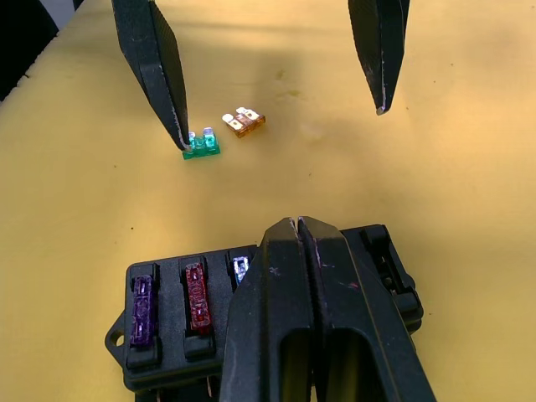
in the picture, is the blue fuse at (x=203, y=144) down or up relative to the red fuse at (x=199, y=311)?
Up.
When the purple fuse at (x=144, y=311) is moved over to the blue fuse at (x=203, y=144), does it end up farther from the camera or closer to it?
Farther.
Relative to the photo, should the blue fuse at (x=203, y=144) be pushed down or up so it arrives at the purple fuse at (x=144, y=311)?
Down.
Against the blue fuse at (x=203, y=144), is the red fuse at (x=199, y=311) farther from or nearer to the camera? Reply farther or closer.
Closer.
